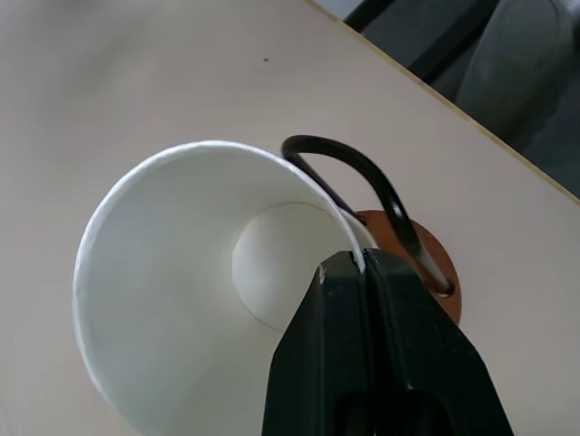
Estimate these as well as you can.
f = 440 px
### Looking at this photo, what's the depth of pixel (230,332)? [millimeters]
~153 millimeters.

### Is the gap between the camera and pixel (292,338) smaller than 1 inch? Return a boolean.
False

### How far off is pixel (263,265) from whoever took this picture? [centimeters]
~16.1 centimeters.

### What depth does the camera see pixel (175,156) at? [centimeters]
~9.7 centimeters.

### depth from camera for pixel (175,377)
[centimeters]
~11.9 centimeters.

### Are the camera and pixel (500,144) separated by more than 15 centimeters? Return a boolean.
True

